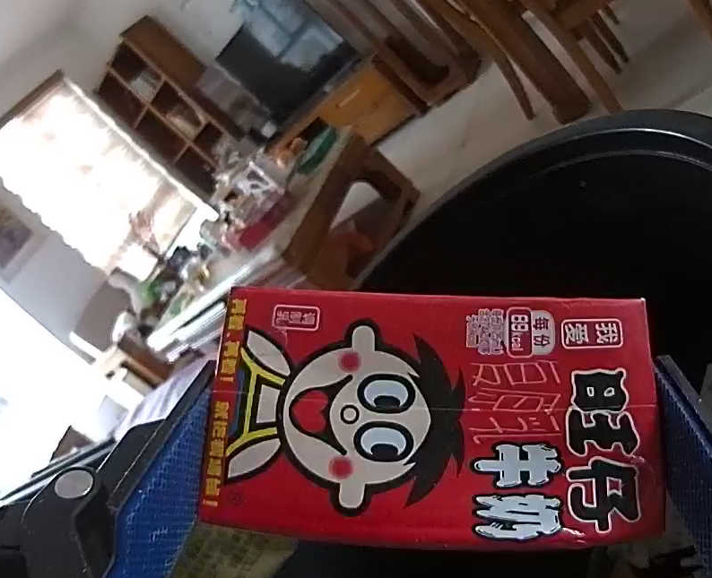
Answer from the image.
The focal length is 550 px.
**Which would the camera see as farther away: the spot at pixel (514,224) or the spot at pixel (54,92)?**
the spot at pixel (54,92)

**How far away does the red milk carton seen at (429,417) sit from the point where this was shot?**
0.10 metres

